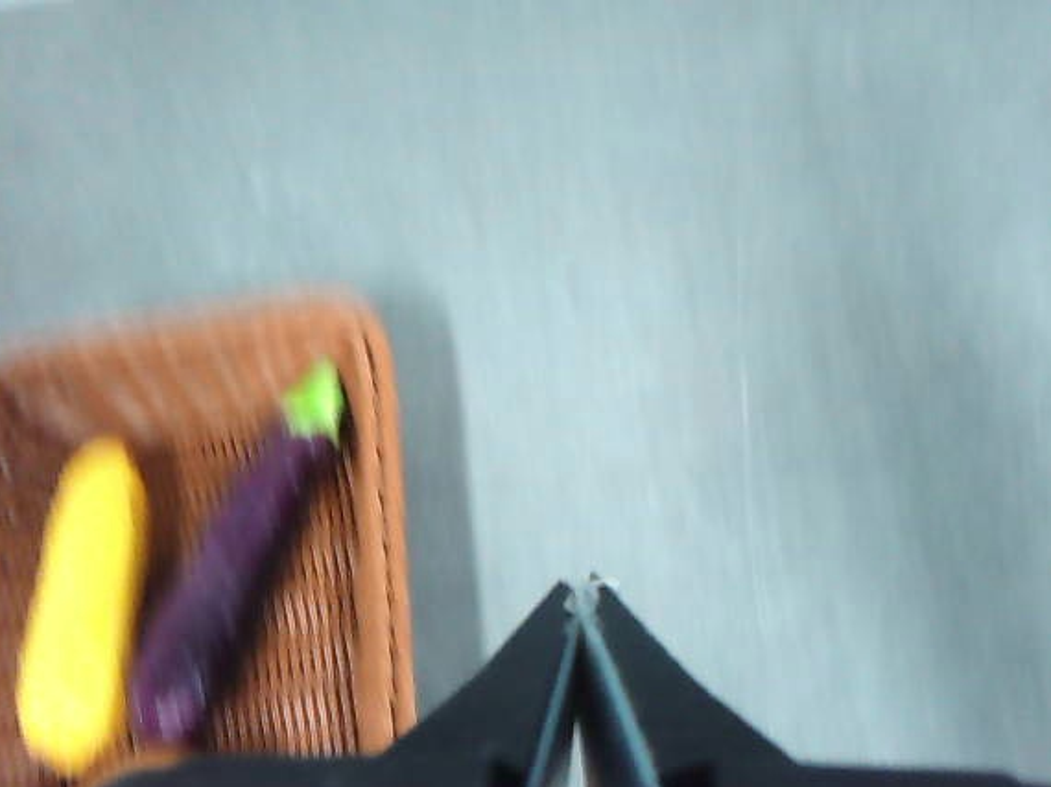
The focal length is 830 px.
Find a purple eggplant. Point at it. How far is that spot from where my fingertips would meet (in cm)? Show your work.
Where the fingertips would meet: at (589, 600), depth ≈ 13.4 cm
Purple eggplant: at (235, 564), depth ≈ 35.3 cm
Forward = object depth - fingertip depth = 35.3 - 13.4 = 21.9 cm
Right of the fingertips ≈ -15.0 cm
Down from the fingertips ≈ 2.7 cm
Straight-line distance = √(forward² + right² + down²) = √(21.9² + (-15.0)² + 2.7²) = 26.7 cm
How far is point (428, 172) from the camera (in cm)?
48.2
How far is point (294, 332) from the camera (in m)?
0.384
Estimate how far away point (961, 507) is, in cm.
40.0
